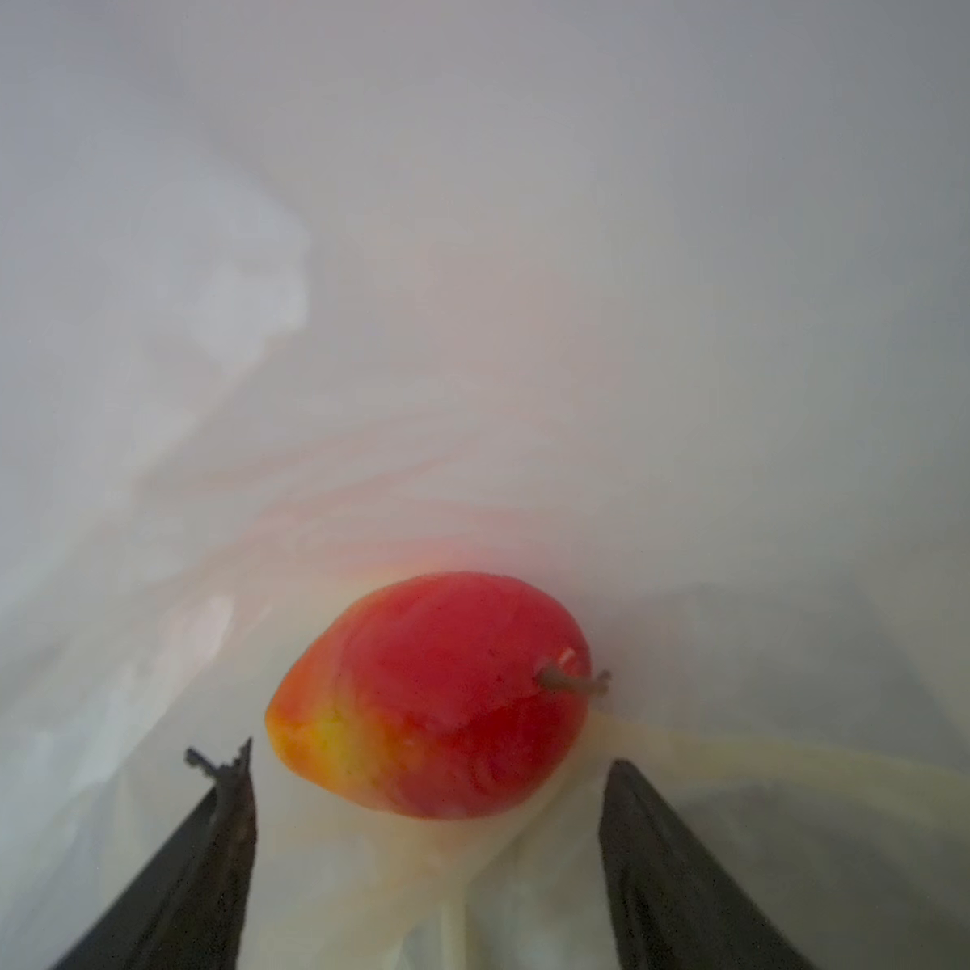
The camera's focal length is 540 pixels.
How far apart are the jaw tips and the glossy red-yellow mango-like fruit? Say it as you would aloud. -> One centimetre
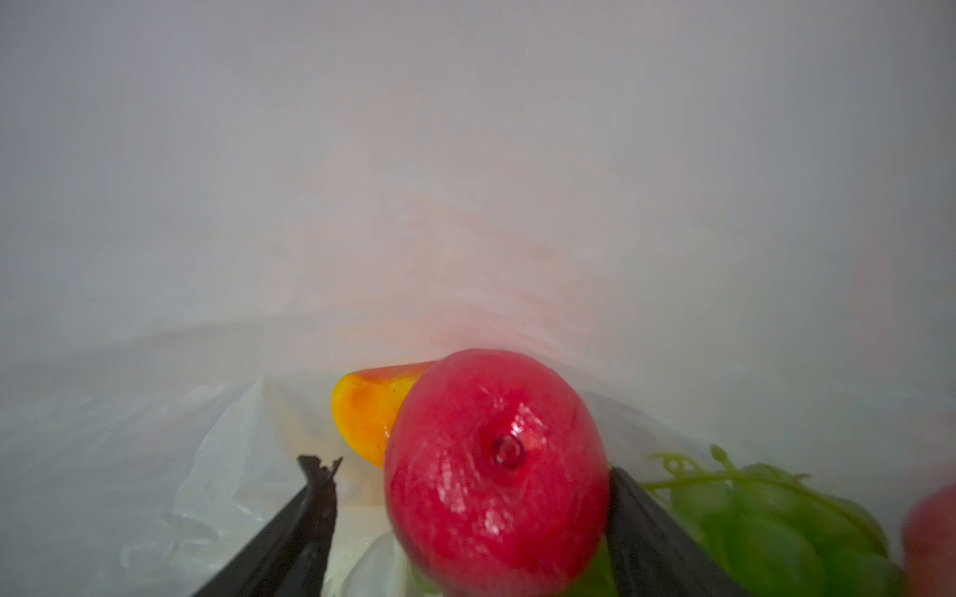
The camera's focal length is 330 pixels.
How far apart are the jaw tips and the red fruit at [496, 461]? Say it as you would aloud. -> Two centimetres
